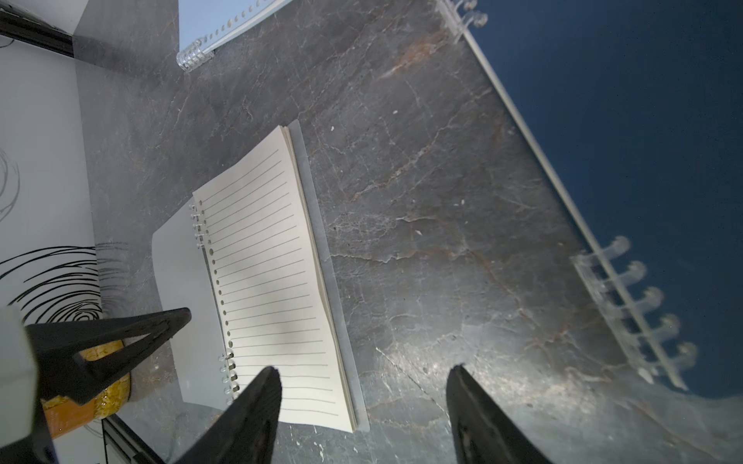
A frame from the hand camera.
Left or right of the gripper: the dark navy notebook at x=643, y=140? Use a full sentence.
The side of the gripper that the dark navy notebook at x=643, y=140 is on is the right.
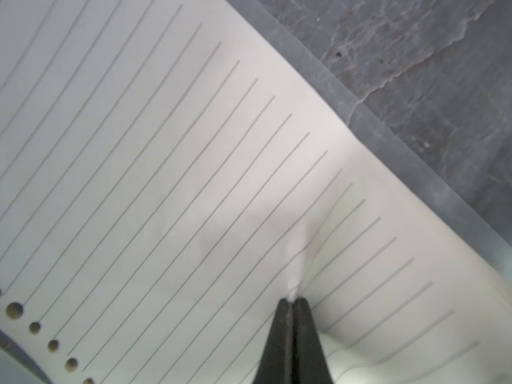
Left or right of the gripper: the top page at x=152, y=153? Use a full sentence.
The side of the gripper that the top page at x=152, y=153 is on is the left.
